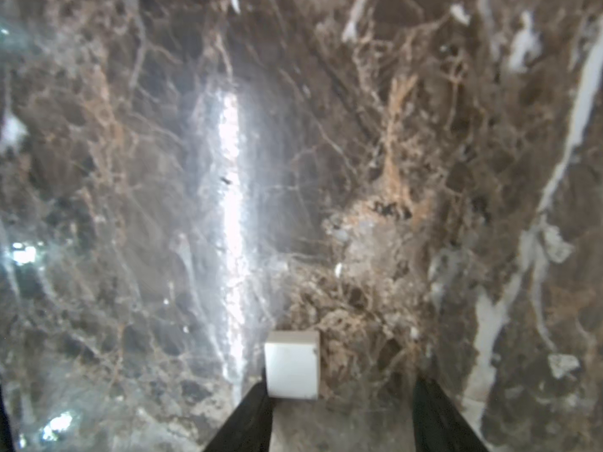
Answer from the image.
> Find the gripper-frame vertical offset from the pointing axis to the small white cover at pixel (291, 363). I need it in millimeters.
up 11 mm
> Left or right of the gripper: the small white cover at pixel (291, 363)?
left
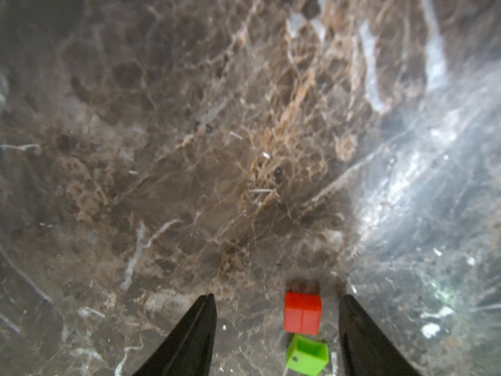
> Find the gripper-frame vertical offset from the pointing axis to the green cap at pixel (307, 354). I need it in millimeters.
down 31 mm
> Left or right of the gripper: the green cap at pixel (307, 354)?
right
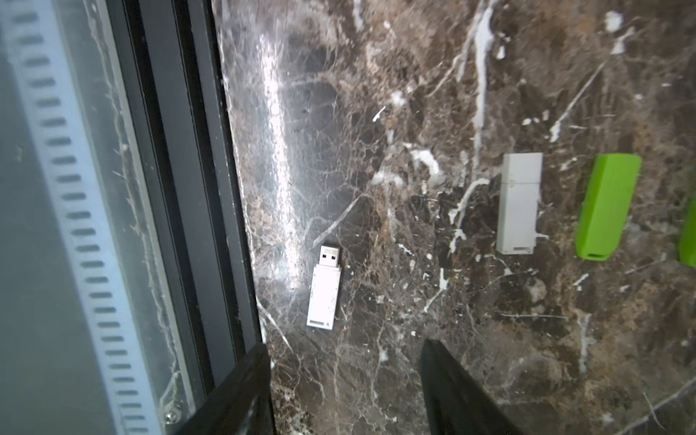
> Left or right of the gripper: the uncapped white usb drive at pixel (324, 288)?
left
